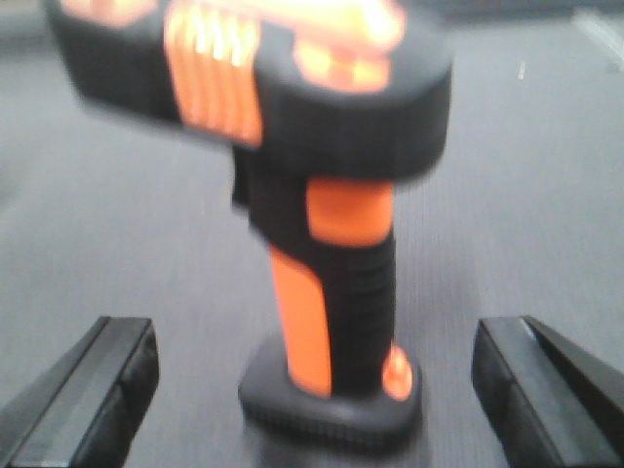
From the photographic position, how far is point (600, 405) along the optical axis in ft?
0.247

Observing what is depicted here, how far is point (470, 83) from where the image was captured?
0.543 meters

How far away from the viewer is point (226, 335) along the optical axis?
10.58 inches

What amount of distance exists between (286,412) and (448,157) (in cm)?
27.6

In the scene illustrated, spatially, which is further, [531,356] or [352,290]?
[352,290]

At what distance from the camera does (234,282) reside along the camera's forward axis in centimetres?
30.5

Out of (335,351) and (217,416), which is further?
(217,416)

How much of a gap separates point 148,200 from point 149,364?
32.4 cm

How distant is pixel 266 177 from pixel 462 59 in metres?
0.540

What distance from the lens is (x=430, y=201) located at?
1.169 ft

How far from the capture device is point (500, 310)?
0.263 m

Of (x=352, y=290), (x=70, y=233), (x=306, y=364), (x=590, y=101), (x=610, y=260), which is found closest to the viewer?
(x=352, y=290)

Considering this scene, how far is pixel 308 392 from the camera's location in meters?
0.203

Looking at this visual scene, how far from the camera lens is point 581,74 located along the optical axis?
525mm

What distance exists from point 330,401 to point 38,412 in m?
0.140

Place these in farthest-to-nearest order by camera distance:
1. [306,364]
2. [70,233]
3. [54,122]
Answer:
[54,122] > [70,233] > [306,364]

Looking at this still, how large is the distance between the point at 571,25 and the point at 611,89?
0.244 meters

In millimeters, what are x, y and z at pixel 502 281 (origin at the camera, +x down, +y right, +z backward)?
(35, 111, -281)

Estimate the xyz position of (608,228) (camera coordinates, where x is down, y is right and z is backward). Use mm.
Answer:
(5, 189, -309)

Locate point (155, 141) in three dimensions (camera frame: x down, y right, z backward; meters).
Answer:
(-0.082, -0.161, -0.506)

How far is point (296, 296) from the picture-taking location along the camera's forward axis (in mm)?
175

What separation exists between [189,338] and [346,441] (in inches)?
4.32

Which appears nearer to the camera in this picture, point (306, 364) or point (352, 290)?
point (352, 290)
